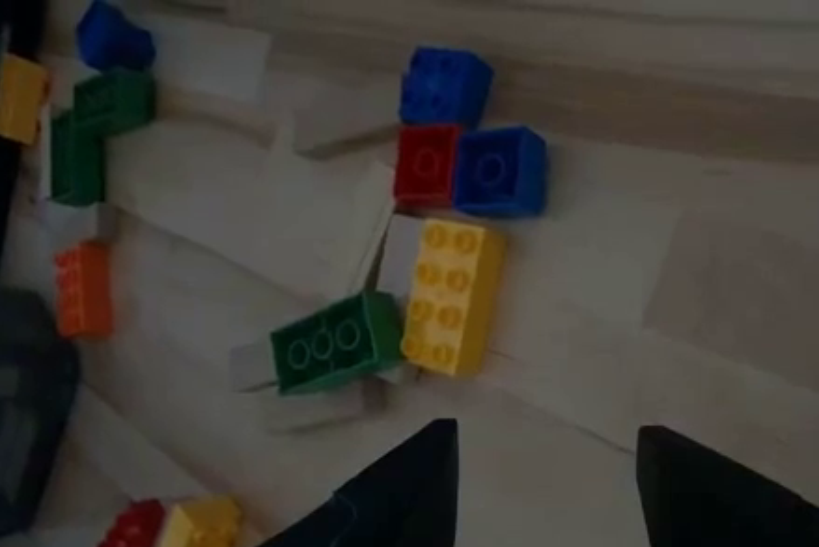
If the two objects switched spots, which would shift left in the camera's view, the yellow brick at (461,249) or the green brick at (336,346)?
the yellow brick

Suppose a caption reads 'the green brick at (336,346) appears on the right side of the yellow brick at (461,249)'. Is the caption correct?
no

